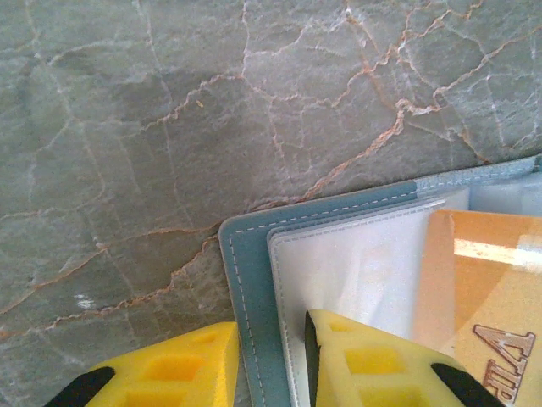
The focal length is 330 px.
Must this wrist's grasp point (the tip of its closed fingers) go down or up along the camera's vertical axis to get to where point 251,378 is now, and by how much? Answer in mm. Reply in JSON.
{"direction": "down", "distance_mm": 19}

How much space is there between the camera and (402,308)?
101 mm

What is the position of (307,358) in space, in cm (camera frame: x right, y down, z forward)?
(1.1, 4.2, 9.0)

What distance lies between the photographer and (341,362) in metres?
0.065

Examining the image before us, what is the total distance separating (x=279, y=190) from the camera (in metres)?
0.091

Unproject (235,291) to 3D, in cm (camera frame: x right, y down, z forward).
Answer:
(-0.9, 2.5, 9.5)

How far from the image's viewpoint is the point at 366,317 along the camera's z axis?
0.099m

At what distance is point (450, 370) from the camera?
61 mm

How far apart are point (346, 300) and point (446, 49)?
3.01 inches

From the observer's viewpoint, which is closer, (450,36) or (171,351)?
(171,351)

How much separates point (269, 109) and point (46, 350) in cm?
8.6

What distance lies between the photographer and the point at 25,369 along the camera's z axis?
0.087m

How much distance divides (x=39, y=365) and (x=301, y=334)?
71 millimetres

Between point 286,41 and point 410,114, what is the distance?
1.61 inches

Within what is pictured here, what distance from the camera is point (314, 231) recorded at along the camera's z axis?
0.295ft

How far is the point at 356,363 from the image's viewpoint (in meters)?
0.071

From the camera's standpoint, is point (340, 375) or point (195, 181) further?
point (195, 181)

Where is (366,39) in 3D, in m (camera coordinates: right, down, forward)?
(0.026, -0.043, 0.087)

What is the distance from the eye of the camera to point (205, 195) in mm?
87

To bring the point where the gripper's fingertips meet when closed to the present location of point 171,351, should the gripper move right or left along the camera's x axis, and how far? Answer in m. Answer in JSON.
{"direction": "left", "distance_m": 0.022}

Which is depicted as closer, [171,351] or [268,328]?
[171,351]

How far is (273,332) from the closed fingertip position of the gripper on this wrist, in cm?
0.5

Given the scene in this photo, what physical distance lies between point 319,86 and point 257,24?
22 mm

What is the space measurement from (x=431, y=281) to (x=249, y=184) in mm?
61

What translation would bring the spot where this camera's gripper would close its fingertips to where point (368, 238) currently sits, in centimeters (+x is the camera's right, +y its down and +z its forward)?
(2.7, -2.5, 0.0)
